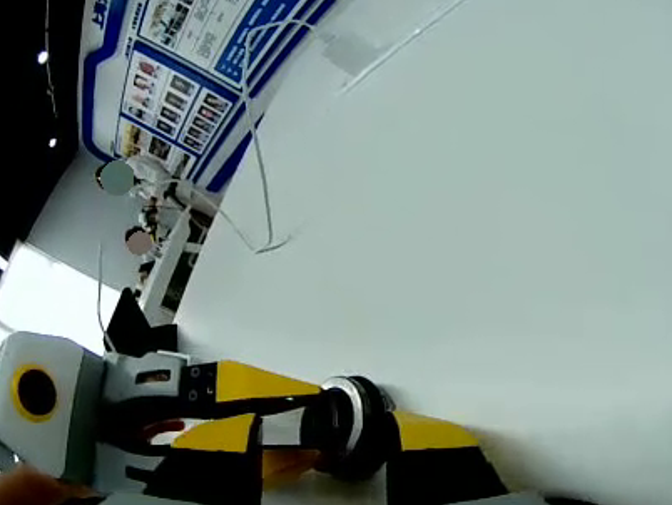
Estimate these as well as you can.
depth of pixel <139, 129> relative to pixel <423, 321>, how much more
A: 3.00m
B: 1.00m
C: 1.74m
D: 0.58m
Answer: A: 3.00m
In the actual world, pixel <423, 321> is how far from pixel <54, 142>?
A: 20.50m
B: 4.30m
C: 12.18m
D: 7.24m
Answer: B: 4.30m
Find the distance between pixel <208, 273> and the camera.
A: 0.13m
B: 0.27m
C: 0.57m
Answer: C: 0.57m
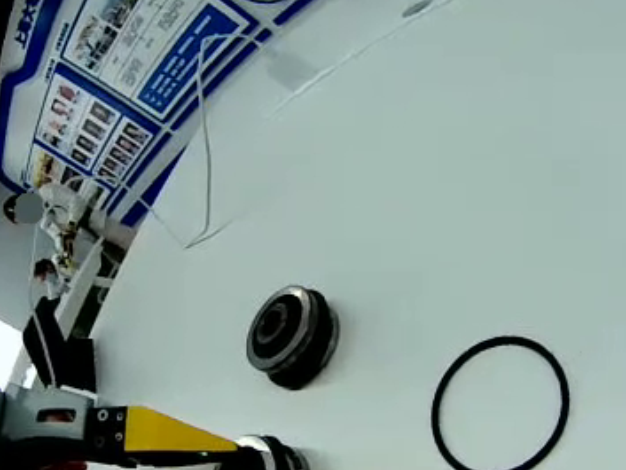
depth of pixel <48, 135> relative to pixel <176, 371>, how much more
A: 4.16m
B: 0.94m
C: 1.54m
D: 2.53m
Answer: D: 2.53m
In the actual world, pixel <176, 371> is how far from pixel <22, 155>?
A: 15.48m
B: 4.10m
C: 7.96m
D: 2.11m
Answer: B: 4.10m
Find the distance between pixel <22, 155> and the camera.
A: 3.00m
B: 1.51m
C: 2.13m
Answer: A: 3.00m
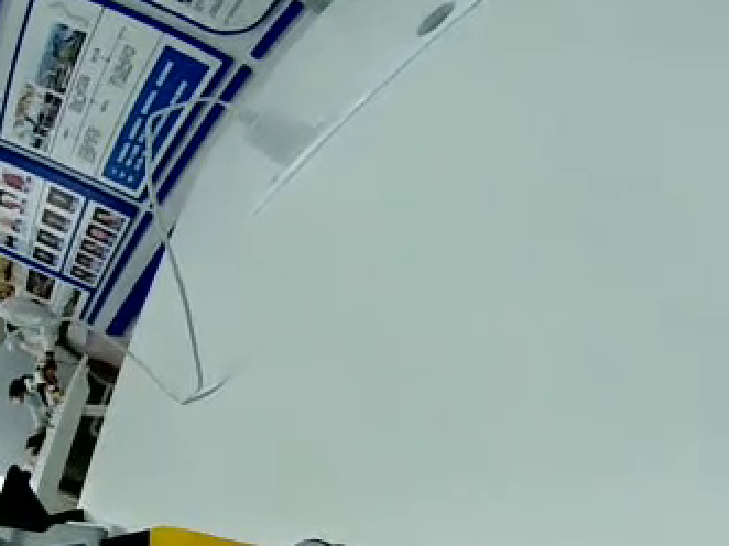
depth of pixel <124, 307> relative to pixel <415, 197>, how much more
A: 6.19m
B: 12.07m
C: 3.17m
Answer: C: 3.17m
In the actual world, pixel <62, 106> is how far from pixel <124, 307>?
A: 1.23m
B: 0.81m
C: 0.53m
D: 1.87m
Answer: D: 1.87m
Find the distance between pixel <516, 199> and the camera.
A: 1.30m
B: 0.66m
C: 0.33m
D: 0.17m
Answer: D: 0.17m
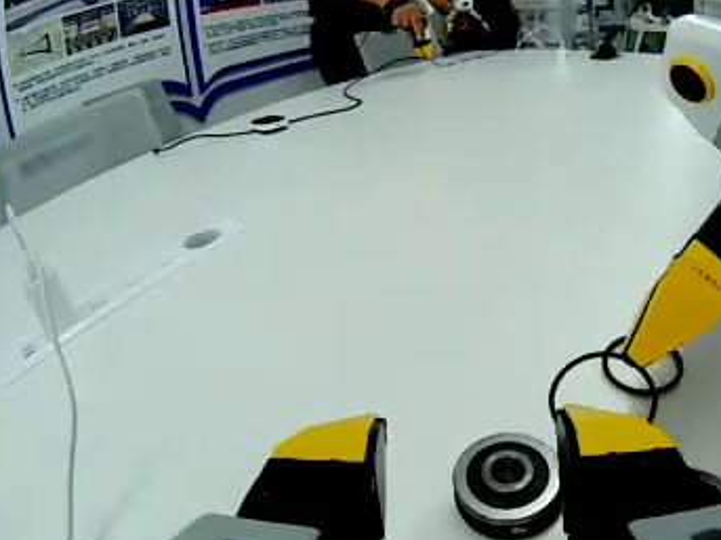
depth of pixel <272, 28> relative to pixel <673, 116>, how much more
A: 0.81m
B: 1.74m
C: 0.38m
Answer: B: 1.74m
In the actual world, pixel <360, 339> is how far from pixel <230, 530>?
A: 0.15m
B: 0.10m
C: 0.21m
D: 0.07m
Answer: C: 0.21m
Find the distance between pixel <661, 190> and the camera.
A: 0.34m
B: 0.20m
Answer: A: 0.34m
